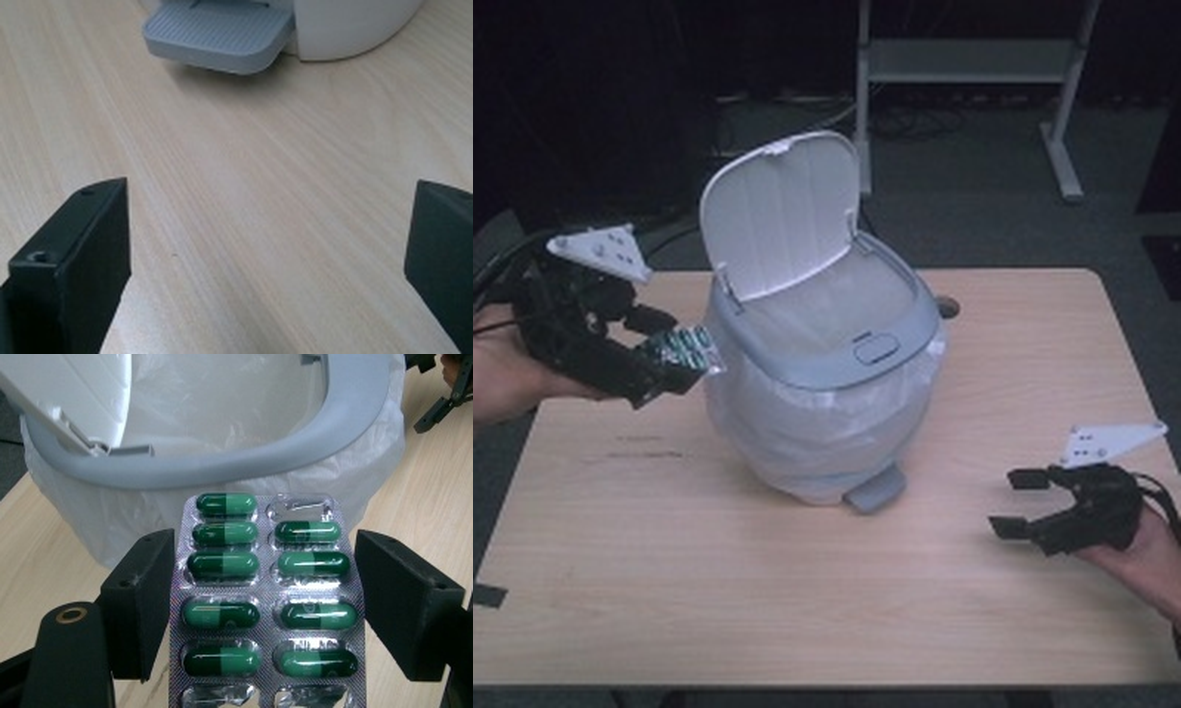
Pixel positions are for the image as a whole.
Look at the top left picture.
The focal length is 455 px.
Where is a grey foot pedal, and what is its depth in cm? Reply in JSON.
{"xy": [219, 36], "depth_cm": 20.1}
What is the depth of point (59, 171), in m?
0.210
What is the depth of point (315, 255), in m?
0.165
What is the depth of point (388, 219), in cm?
16.8
